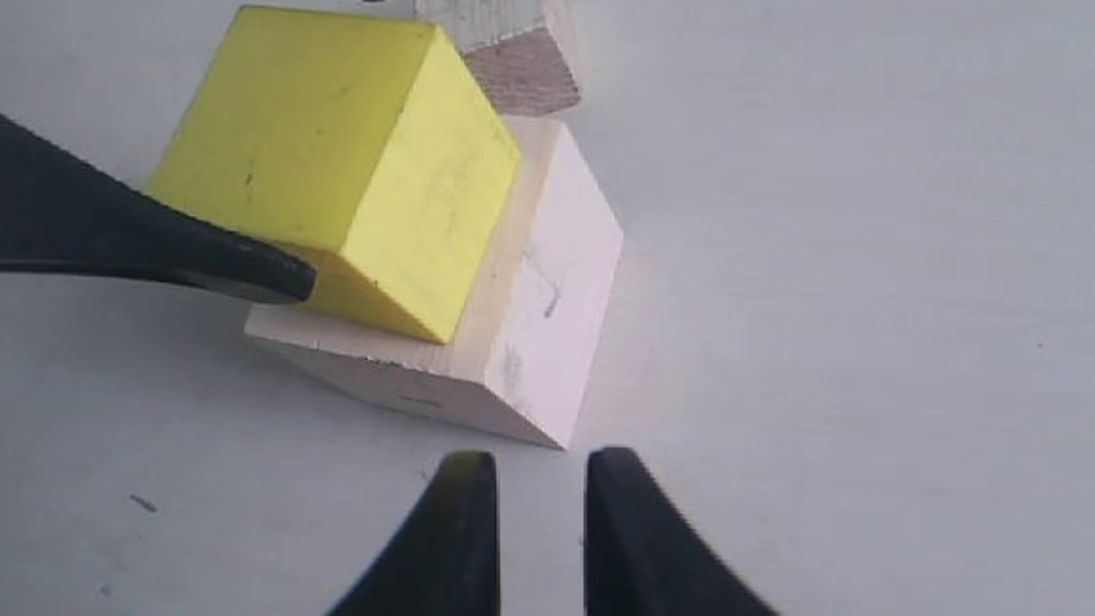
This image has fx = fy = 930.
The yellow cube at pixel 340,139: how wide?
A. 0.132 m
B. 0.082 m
B
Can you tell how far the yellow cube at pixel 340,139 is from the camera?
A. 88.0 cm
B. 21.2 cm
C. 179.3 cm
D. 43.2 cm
B
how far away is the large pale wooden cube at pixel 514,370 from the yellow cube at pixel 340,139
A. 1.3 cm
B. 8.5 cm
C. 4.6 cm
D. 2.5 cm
B
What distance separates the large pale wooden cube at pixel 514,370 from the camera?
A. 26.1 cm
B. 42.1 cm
A
